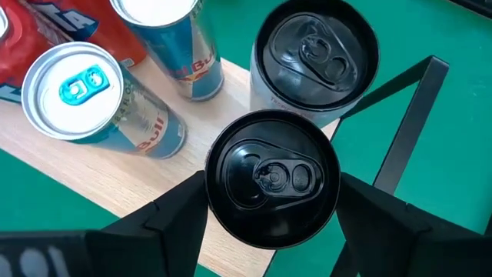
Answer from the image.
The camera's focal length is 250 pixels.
Operator: Want the blue-tabbed can located at (x=89, y=106) farther from the image centre? Push it from which side, left or right?
Robot: Right.
Operator: Swiping on a touchscreen showing this image from the blue can located at (x=170, y=23) straight over to the red cola can located at (x=29, y=34), would the swipe go left or right?
Robot: Left.
Operator: A caption banner slides in from one edge of the photo. From which edge, bottom or top, must it come to cover the blue-tabbed can located at (x=89, y=106) before the red cola can located at (x=29, y=34)?
Robot: Bottom.
Operator: If I poke the blue can located at (x=170, y=23) on its left side, will it slide toward the centre of the photo?
Robot: Yes.
Operator: Rejecting the object shown lower in the frame, which of the blue can located at (x=170, y=23) or the blue-tabbed can located at (x=89, y=106) would be chosen?
Robot: The blue can.
